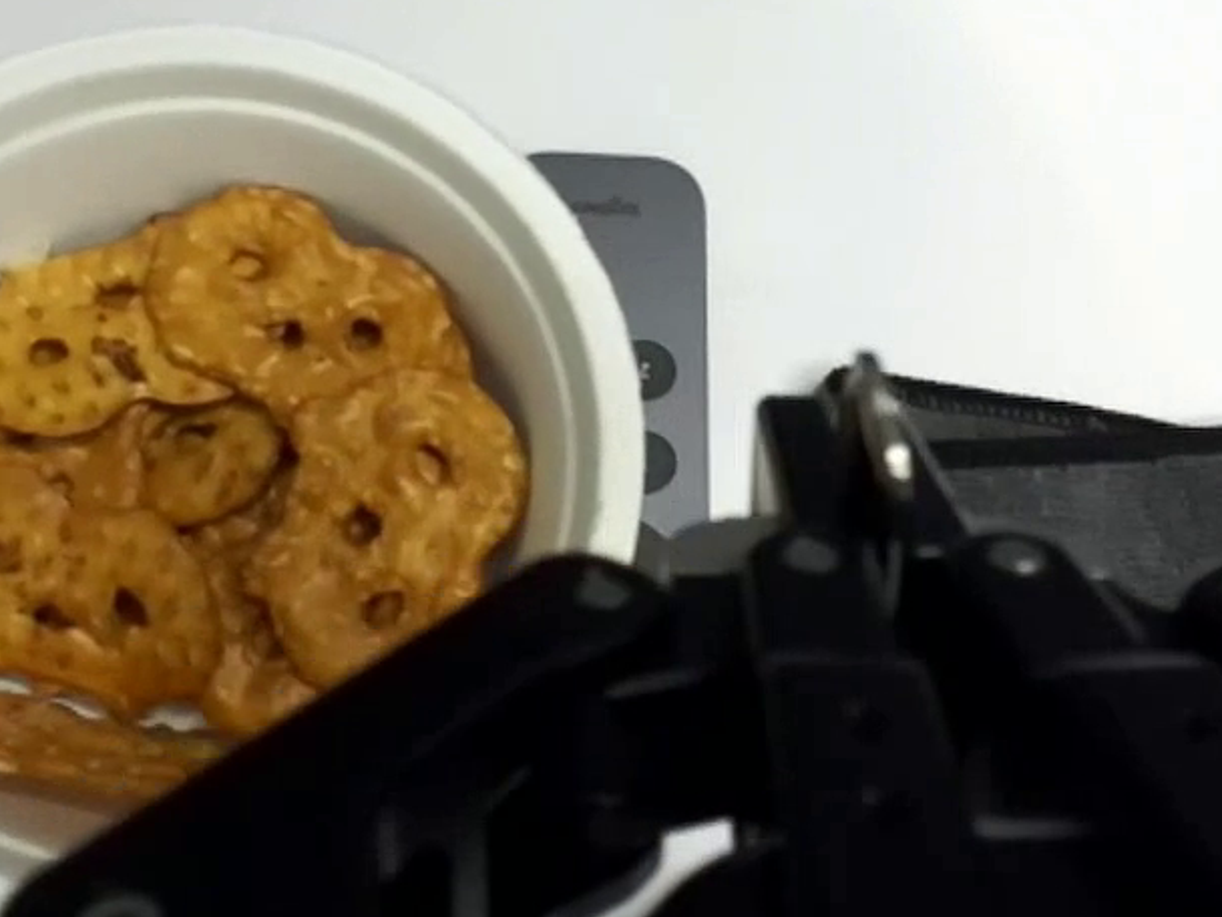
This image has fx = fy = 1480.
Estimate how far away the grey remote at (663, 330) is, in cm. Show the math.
True size ≈ 7.4 cm
Endpoints: (610, 156), (709, 479)
Size in pixels = √((709 - 610)² + (479 - 156)²) = 338 px
Distance from the camera = focal length × true size / size in pixels = 1480 × 7.4 / 338 = 32.4 cm
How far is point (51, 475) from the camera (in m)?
0.27
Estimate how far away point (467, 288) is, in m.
0.28
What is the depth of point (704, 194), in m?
0.32
